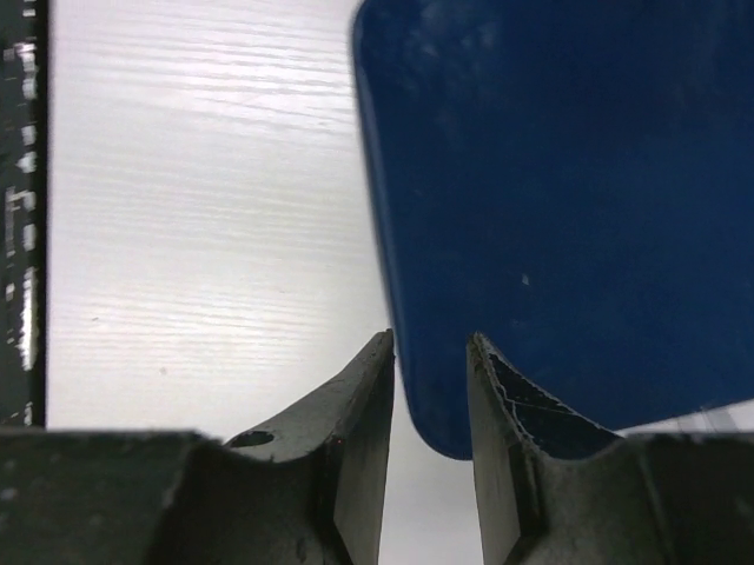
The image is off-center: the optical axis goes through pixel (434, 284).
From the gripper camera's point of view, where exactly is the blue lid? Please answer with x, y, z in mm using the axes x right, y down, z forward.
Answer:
[70, -69, 227]
